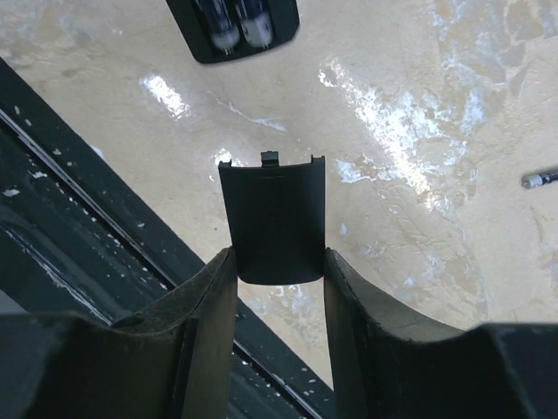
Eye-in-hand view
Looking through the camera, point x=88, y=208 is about 0.287m away.
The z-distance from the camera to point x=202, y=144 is 0.269m.
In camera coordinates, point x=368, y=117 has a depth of 0.260m.
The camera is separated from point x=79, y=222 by 0.286m.
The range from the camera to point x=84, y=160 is 0.279m.
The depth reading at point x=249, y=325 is 0.317m.
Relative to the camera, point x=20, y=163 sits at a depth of 0.274m.
